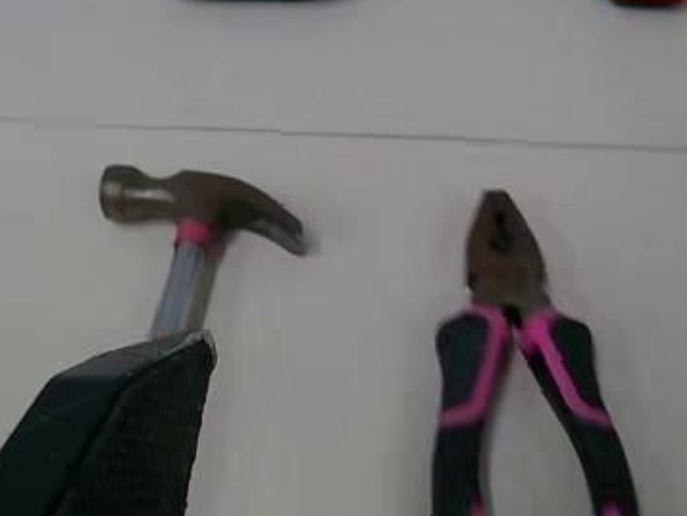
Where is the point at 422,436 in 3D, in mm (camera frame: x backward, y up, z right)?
(-223, -53, 24)

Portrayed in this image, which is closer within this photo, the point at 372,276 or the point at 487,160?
the point at 372,276

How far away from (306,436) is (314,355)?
0.029m

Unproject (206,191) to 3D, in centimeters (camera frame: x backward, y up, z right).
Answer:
(-27.3, 2.3, -4.8)

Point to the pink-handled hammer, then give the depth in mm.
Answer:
[183,220], 274 mm

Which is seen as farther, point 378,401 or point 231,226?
point 231,226

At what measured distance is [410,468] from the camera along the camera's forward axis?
8.49 inches

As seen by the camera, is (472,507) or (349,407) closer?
(472,507)

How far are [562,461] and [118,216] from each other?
176mm

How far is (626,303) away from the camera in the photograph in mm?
255

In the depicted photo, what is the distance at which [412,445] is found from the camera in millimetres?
221

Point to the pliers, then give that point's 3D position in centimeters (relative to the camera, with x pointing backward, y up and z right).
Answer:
(510,280), at (-25.0, -0.7, 5.6)

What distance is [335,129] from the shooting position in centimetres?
32.1

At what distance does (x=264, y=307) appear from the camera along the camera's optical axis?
25.7cm

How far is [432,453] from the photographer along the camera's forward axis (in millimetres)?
218

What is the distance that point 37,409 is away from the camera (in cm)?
7.3

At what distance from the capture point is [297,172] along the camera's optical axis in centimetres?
30.3

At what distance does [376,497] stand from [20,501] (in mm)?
160

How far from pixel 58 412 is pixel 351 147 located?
0.822ft
